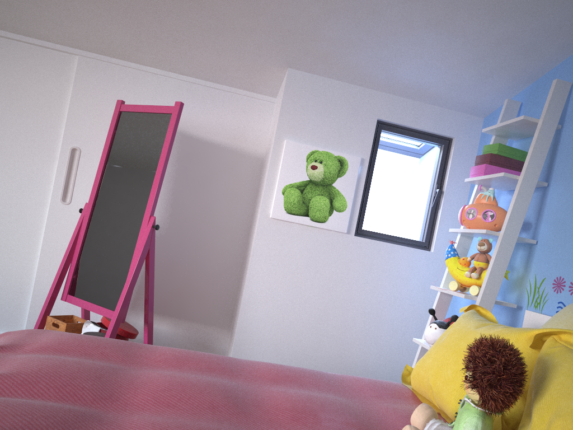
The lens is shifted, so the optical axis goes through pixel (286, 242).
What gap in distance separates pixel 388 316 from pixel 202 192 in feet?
4.43

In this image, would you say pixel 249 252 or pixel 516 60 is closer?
pixel 516 60

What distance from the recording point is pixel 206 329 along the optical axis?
3.10m

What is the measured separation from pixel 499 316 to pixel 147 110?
6.85ft

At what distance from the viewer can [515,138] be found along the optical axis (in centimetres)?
256

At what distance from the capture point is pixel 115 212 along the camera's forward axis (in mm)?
2599

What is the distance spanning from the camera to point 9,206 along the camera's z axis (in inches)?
114

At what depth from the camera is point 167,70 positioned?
9.77 ft

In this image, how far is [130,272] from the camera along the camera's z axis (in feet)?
7.88

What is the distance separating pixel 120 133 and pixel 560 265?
7.43 feet

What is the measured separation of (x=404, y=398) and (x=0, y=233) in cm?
249

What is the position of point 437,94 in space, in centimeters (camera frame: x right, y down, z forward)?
(85, -83, 279)

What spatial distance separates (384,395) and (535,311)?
38.9 inches

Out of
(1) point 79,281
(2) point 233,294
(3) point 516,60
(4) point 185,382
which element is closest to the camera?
(4) point 185,382

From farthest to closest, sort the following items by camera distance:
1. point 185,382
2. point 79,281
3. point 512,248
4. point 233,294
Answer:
1. point 233,294
2. point 79,281
3. point 512,248
4. point 185,382

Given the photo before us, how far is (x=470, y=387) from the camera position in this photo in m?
1.14

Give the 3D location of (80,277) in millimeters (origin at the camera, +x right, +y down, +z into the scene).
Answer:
(-1098, 187, 2638)

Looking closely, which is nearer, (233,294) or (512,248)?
(512,248)

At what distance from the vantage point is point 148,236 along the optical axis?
7.97ft

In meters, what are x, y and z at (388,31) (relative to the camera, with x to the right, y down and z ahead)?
(0.48, -0.99, 2.33)

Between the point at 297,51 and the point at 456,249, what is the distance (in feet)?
4.34

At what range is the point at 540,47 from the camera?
7.48 ft

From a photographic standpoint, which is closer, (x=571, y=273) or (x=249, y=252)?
(x=571, y=273)
